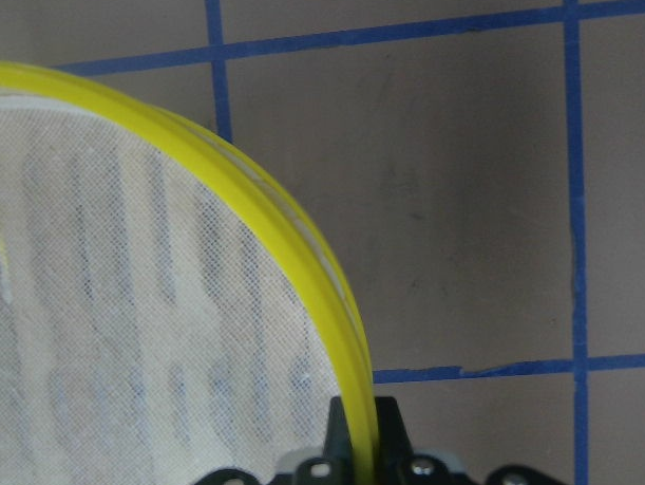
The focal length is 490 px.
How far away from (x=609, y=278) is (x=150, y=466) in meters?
0.31

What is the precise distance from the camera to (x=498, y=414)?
13.90 inches

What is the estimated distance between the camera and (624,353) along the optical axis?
0.34m

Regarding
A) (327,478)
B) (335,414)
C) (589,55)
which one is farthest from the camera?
(589,55)

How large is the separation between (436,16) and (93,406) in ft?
0.99

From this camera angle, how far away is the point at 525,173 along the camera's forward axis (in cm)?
33.1

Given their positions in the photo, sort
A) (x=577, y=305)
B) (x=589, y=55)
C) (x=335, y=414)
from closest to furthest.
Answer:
(x=335, y=414) < (x=589, y=55) < (x=577, y=305)

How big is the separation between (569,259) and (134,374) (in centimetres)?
29.3

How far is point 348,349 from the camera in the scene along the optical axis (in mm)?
121

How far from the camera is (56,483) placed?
16.9 centimetres

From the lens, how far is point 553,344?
34.4cm

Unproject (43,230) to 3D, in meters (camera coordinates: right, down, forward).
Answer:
(-0.089, -0.004, 0.156)

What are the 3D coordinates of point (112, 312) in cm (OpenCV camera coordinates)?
(-6.8, 2.3, 15.9)

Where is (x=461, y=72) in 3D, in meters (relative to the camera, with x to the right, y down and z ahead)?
(0.093, -0.114, 0.326)

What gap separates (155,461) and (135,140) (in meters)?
0.11

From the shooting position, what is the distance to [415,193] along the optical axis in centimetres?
33.8

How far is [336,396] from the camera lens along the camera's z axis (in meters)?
0.15

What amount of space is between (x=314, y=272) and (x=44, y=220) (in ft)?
0.31

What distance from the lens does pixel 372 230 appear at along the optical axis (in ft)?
1.13

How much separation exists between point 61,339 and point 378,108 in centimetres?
24.5

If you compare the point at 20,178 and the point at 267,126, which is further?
the point at 267,126

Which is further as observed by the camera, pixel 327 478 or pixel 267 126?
pixel 267 126

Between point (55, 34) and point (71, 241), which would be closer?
point (71, 241)
